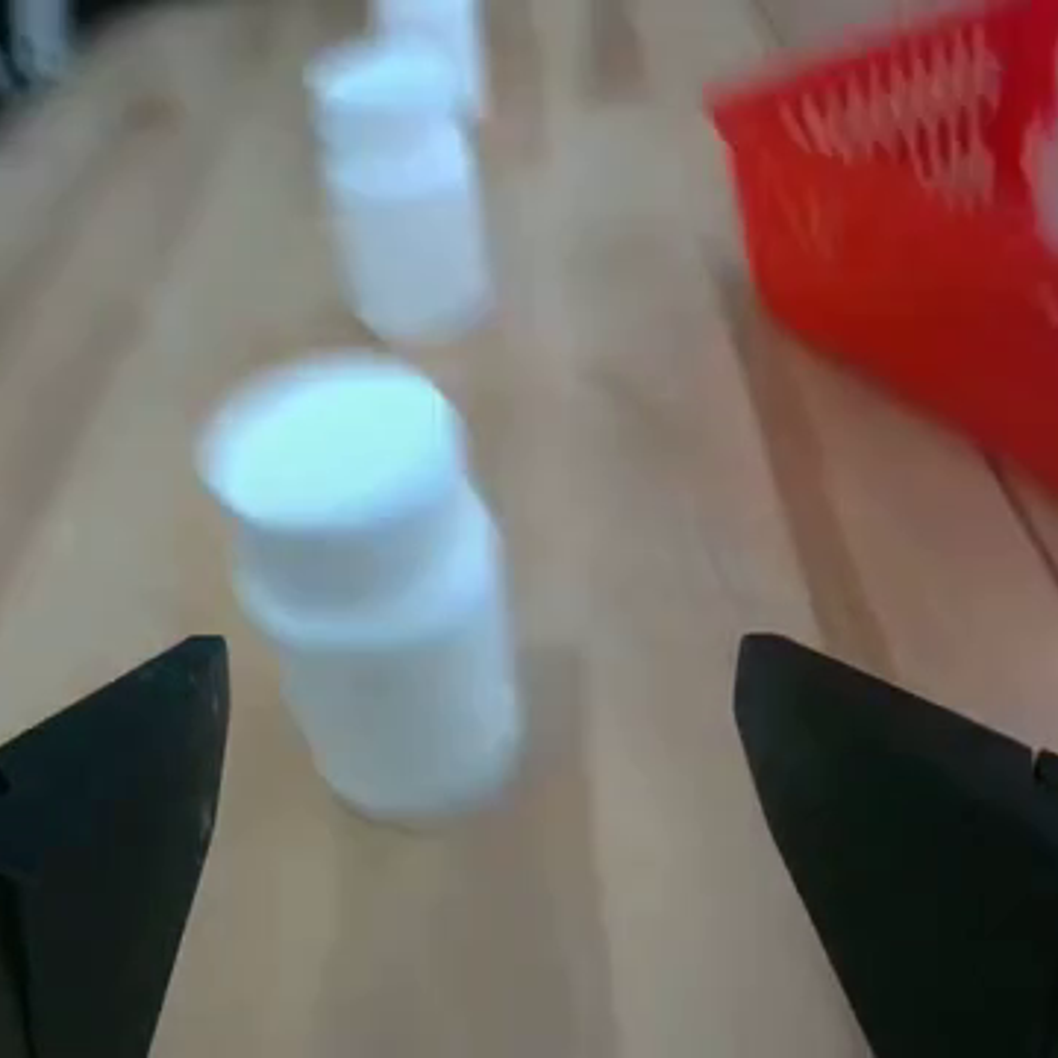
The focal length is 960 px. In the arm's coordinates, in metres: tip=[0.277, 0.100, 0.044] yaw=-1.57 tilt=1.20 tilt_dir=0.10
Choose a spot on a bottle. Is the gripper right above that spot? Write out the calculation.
Bottle: at (333, 454)
Going straight down, the gripper lands at: (573, 924)
Gap right in the image ~ -0.020 m
Gap up in the image ~ 0.036 m
Image right, in the arm's axes = (cos(yaw), sin(yaw)) = (cos(-1.57), sin(-1.57)) = (0.001, -1.000)
Image up, in the arm's axes = (-sin(yaw), cos(yaw)) = (1.000, 0.001)
Move = gap right * image right + gap up * image up = -0.020 * (0.001, -1.000) + 0.036 * (1.000, 0.001) = (0.036, 0.020) m
Target = tip + move = (0.277, 0.100) + (0.036, 0.020) = (0.313, 0.120) m
Length of the move = sqrt(0.036**2 + 0.020**2) = 0.041 m
Lined up (within 0.02 m)? 0.041 >= 0.02, so no
